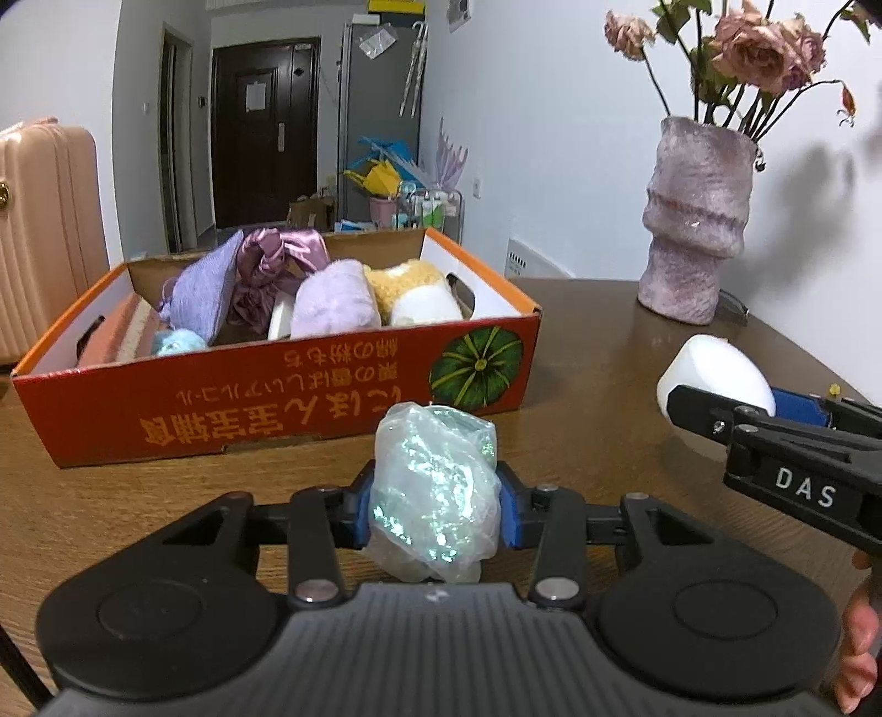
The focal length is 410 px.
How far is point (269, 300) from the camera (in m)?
0.32
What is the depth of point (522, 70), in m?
1.09
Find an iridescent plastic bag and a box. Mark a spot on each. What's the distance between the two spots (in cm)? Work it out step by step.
Iridescent plastic bag: at (436, 483), depth ≈ 12.0 cm
Box: at (277, 391), depth ≈ 20.0 cm
Difference in the image plane ≈ 8.5 cm
Depth difference = 20.0 − 12.0 = 8.0 cm
Straight-line distance = √(difference in the image plane² + depth difference²) = √(8.5² + 8.0²) = 11.7 cm
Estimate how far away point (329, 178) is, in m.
3.99
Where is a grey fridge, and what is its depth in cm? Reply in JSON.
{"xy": [372, 85], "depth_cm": 222.1}
